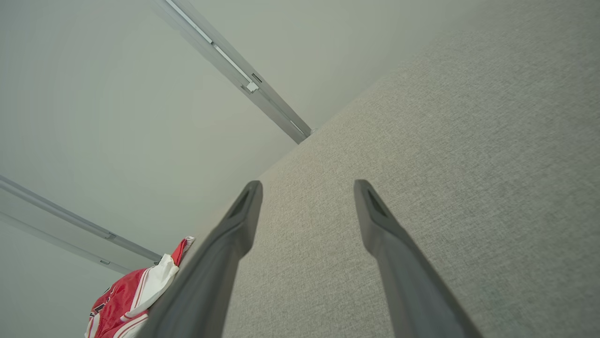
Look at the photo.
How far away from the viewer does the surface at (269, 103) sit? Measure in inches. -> ~29.0 in
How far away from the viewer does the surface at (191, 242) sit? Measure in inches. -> ~21.6 in
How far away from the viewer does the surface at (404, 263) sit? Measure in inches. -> ~2.7 in
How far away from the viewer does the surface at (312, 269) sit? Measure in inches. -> ~9.3 in
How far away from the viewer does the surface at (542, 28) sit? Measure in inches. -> ~9.0 in
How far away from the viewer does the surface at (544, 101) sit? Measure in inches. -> ~7.1 in
